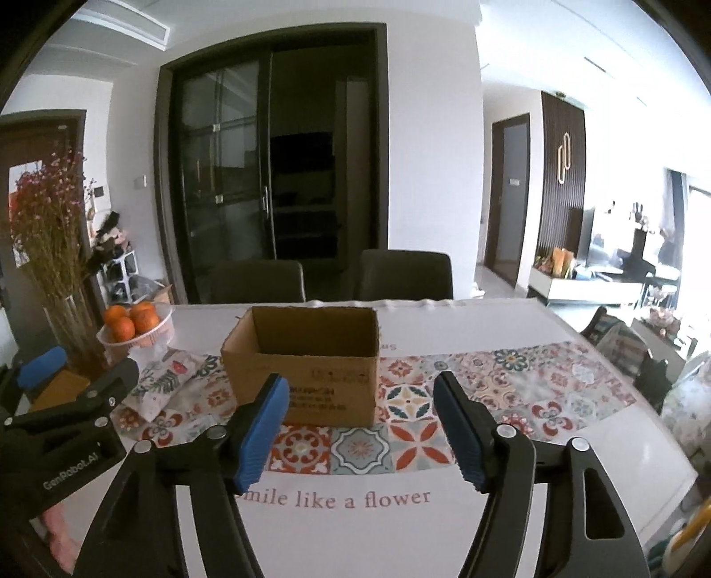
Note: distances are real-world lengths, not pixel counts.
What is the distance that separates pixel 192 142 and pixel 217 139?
197mm

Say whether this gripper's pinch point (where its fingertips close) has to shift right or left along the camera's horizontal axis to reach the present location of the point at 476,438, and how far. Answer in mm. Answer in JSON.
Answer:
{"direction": "right", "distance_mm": 37}

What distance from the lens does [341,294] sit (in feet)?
6.64

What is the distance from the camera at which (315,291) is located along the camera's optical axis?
6.667 ft

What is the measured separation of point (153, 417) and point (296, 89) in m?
1.88

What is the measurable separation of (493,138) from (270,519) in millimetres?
4166

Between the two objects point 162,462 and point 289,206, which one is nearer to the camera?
point 162,462

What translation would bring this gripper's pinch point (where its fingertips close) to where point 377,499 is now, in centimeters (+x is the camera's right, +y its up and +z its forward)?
(2.3, -22.3, 17.3)

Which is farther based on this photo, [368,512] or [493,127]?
[493,127]

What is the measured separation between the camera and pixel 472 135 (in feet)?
4.37

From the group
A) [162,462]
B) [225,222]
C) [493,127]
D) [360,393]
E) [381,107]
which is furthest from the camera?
[493,127]

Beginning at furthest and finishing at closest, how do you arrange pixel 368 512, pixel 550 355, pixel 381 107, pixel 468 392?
pixel 381 107 → pixel 550 355 → pixel 468 392 → pixel 368 512

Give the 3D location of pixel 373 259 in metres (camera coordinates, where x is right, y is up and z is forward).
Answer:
(0.051, 0.177, 1.029)

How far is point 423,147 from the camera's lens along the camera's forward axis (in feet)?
4.50

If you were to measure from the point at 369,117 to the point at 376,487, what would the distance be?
185.9 cm

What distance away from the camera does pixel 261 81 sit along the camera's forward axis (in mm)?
1214

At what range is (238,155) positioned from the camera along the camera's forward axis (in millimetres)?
1437

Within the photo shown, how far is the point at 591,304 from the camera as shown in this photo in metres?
2.23

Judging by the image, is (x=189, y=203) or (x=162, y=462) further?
(x=189, y=203)

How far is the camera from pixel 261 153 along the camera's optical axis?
1435 millimetres

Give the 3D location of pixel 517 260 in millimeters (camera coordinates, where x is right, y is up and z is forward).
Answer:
(2051, 597, 3121)

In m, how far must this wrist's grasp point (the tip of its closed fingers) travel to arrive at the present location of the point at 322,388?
0.27

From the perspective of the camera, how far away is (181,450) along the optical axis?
0.222 feet

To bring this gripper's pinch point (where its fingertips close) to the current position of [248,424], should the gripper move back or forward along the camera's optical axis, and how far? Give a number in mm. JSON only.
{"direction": "back", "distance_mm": 46}

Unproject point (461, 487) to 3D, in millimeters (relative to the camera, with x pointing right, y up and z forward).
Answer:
(144, -257, 306)

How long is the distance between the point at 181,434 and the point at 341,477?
0.961 feet

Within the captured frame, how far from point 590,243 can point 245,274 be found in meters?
3.42
